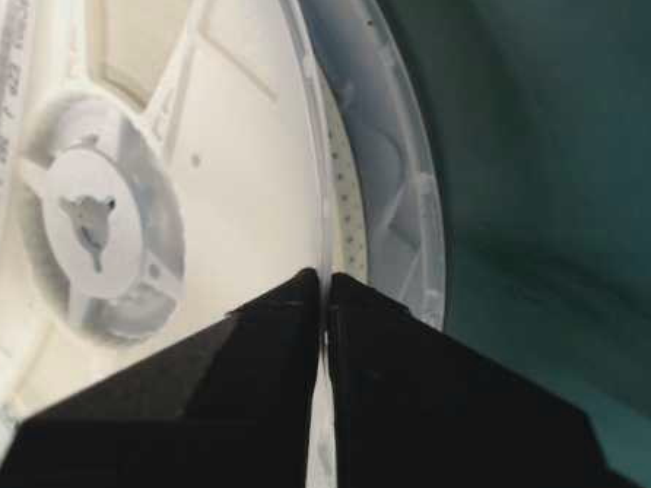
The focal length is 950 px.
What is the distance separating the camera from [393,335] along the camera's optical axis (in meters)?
0.117

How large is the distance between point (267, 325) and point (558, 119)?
57 mm

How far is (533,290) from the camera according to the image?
15.7cm

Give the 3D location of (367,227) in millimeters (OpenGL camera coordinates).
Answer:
(8, 3, -180)

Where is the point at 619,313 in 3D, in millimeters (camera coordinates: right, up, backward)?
(46, -11, -148)

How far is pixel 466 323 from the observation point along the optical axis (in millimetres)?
178

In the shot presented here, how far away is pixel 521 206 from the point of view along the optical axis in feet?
0.507

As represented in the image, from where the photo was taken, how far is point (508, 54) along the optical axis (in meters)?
0.150

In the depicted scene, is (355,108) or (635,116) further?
(355,108)

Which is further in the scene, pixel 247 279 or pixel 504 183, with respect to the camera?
pixel 247 279

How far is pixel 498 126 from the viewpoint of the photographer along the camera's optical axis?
15.4 centimetres

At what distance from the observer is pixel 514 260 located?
6.20 inches

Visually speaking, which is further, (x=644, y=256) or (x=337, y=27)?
(x=337, y=27)

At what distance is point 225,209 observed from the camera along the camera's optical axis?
0.197m

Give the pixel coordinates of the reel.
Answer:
[175,180]

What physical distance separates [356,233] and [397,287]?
0.013 meters
